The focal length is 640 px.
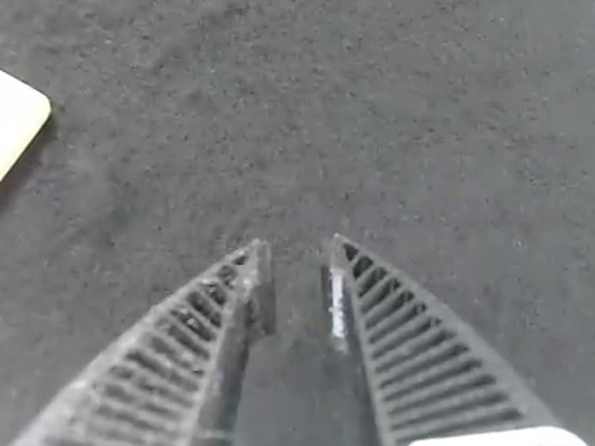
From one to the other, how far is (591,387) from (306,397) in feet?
0.289

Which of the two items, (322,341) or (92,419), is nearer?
(92,419)

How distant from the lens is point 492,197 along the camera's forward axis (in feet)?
0.669

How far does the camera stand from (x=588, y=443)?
188mm

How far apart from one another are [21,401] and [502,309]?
0.428ft

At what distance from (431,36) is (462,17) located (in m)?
0.017

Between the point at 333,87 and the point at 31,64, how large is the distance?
8.7 centimetres

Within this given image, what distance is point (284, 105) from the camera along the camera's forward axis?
193 mm

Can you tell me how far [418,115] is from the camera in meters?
0.206

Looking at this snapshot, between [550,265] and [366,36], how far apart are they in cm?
9.5

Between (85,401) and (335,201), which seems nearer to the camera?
(85,401)

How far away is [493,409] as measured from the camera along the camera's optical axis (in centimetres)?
8.9

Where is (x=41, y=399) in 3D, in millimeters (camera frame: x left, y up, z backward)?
(58, -40, -153)

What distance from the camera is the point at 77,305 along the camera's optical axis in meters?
0.161

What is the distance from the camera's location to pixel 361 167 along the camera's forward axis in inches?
7.63

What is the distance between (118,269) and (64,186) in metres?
0.026

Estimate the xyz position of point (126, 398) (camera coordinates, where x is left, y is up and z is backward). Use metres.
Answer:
(0.023, -0.024, -0.092)

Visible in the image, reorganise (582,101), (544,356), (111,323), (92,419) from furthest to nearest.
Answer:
(582,101), (544,356), (111,323), (92,419)

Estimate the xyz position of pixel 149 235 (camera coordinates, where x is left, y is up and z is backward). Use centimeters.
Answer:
(3.9, -0.3, -17.0)

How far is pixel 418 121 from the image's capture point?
0.672 feet

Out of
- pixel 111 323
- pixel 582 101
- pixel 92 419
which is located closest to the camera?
pixel 92 419

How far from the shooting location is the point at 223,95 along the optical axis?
188mm

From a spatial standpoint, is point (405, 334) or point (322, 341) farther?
point (322, 341)
